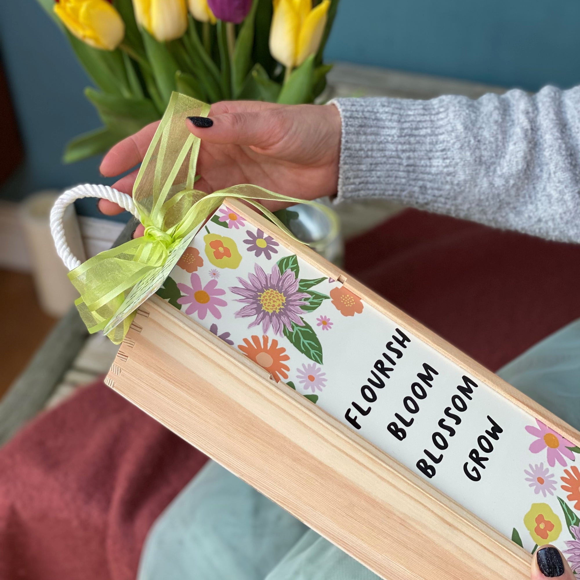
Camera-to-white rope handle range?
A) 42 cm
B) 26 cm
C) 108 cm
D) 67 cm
D) 67 cm
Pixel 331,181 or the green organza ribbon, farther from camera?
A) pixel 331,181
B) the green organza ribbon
A) pixel 331,181
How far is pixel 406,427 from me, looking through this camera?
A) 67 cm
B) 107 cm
A) 67 cm
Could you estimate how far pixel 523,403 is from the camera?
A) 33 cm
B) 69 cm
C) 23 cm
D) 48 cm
B) 69 cm
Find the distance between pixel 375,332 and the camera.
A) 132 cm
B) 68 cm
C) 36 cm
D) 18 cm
B) 68 cm
